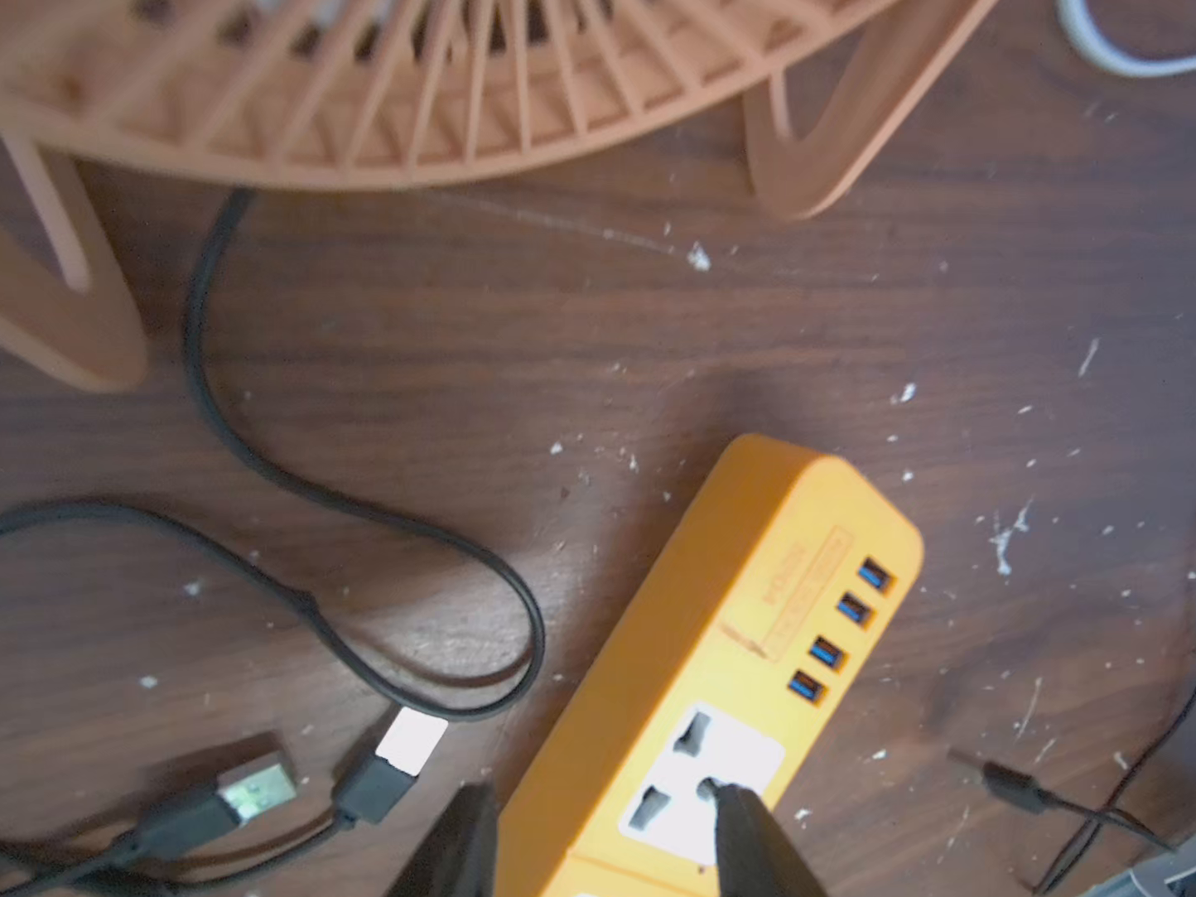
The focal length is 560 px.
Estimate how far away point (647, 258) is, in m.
0.141
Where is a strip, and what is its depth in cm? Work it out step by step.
Pixel: (708, 596)
Edge pixels: (598, 655), (794, 776)
Size in pixels = √((794 - 598)² + (776 - 655)²) = 230 px
True size ≈ 5.8 cm
Depth = focal length × true size / size in pixels = 560 × 5.8 / 230 = 14.1 cm
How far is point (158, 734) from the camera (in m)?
0.117
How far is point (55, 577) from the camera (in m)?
0.106
